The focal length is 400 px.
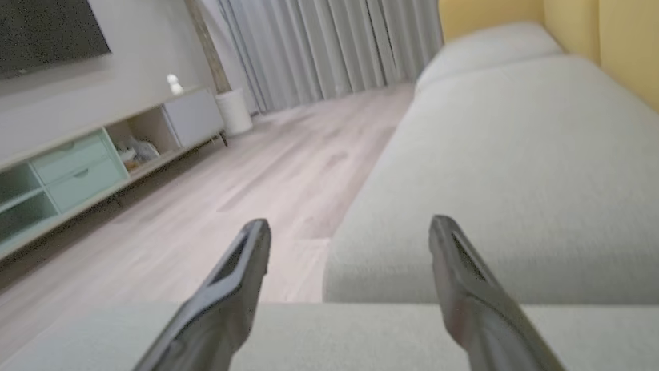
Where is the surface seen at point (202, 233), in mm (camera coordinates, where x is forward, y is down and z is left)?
(1687, 204, 537)

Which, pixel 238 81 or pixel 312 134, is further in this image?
pixel 238 81

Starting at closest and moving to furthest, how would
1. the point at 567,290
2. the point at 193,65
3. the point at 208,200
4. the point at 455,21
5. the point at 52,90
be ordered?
1. the point at 567,290
2. the point at 208,200
3. the point at 52,90
4. the point at 455,21
5. the point at 193,65

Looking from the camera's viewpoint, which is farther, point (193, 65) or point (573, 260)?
point (193, 65)

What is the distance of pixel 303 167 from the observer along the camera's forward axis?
2105mm

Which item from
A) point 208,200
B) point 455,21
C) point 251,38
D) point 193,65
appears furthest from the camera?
point 251,38

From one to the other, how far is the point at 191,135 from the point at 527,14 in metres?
2.277

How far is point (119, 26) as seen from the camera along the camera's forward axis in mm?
2809

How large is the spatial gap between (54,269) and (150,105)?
116.0cm

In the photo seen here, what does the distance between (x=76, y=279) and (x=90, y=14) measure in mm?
1738

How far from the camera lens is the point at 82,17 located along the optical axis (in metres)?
2.459

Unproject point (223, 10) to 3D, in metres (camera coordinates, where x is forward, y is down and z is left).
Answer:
(3.838, -1.665, 1.008)

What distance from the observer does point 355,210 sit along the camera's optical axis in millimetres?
672

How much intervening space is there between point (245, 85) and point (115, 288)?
294.9 cm

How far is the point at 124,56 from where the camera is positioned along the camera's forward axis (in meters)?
2.811

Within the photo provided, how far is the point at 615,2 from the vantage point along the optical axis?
1006 millimetres

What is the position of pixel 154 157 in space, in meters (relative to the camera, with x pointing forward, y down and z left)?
(2.695, -0.186, 1.166)

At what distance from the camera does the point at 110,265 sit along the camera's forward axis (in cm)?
167.3

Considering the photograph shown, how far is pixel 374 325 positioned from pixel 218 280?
311 millimetres

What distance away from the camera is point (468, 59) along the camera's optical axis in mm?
1667

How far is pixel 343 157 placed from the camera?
2069mm

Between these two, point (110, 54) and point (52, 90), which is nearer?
point (52, 90)

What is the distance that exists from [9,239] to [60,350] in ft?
5.658
